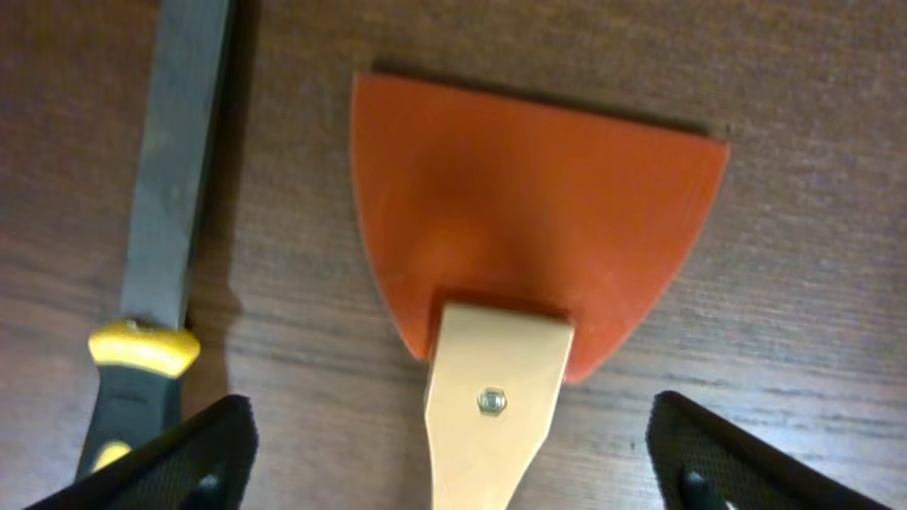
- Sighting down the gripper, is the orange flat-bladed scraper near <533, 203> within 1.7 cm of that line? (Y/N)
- N
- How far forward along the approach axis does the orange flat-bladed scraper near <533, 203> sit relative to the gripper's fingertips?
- 4.2 cm
